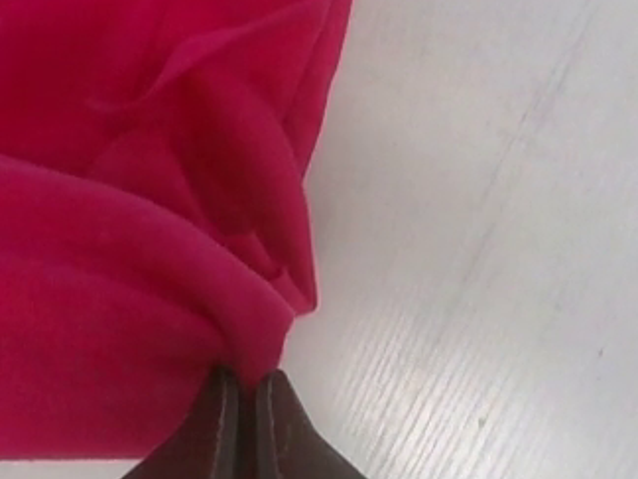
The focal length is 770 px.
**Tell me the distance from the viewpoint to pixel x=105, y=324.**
Looks like 14.3 cm.

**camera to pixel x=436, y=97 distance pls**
31.9 cm or so.

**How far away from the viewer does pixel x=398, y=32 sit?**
Its depth is about 32.1 cm.

